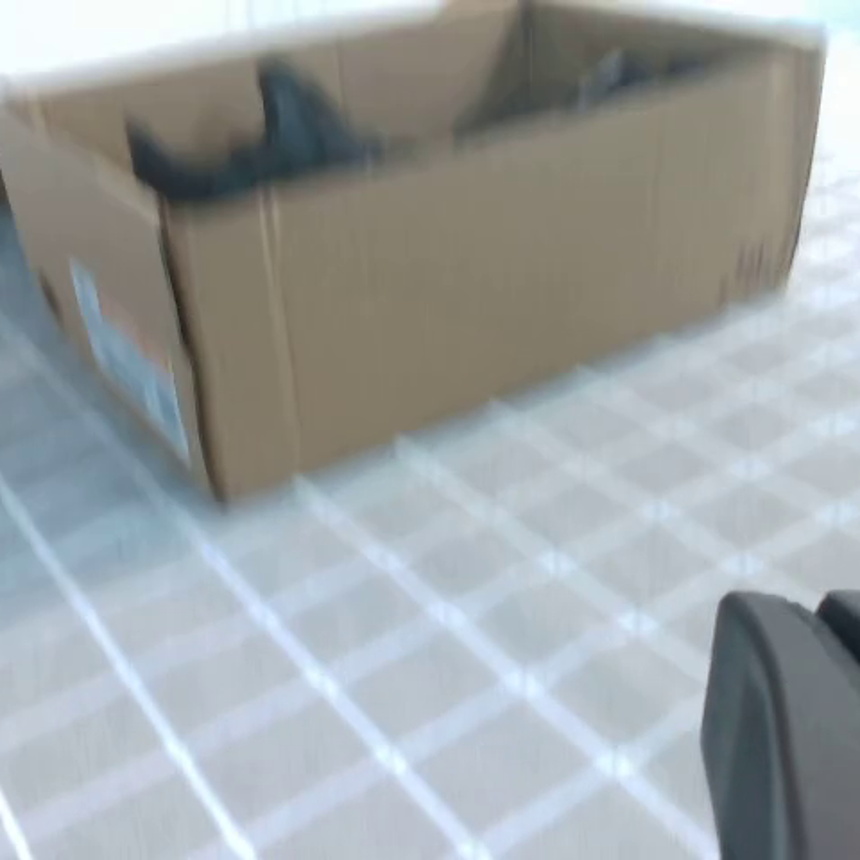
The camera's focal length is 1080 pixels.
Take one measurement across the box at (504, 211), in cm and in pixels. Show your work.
Actual size ≈ 36.2 cm
Opposite edges: (52, 308), (812, 145)
Size in pixels = sqrt((812 - 52)^2 + (308 - 145)^2) = 777 px
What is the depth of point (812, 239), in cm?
58.7
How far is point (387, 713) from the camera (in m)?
0.32
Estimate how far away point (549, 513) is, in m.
0.40
